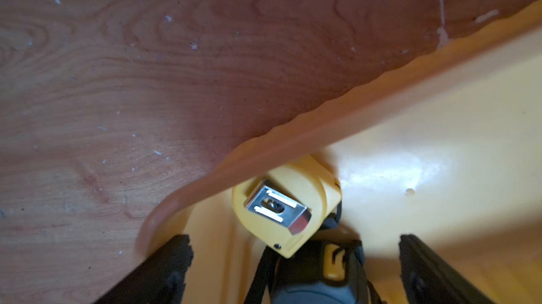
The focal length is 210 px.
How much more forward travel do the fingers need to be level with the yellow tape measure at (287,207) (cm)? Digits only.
2.1
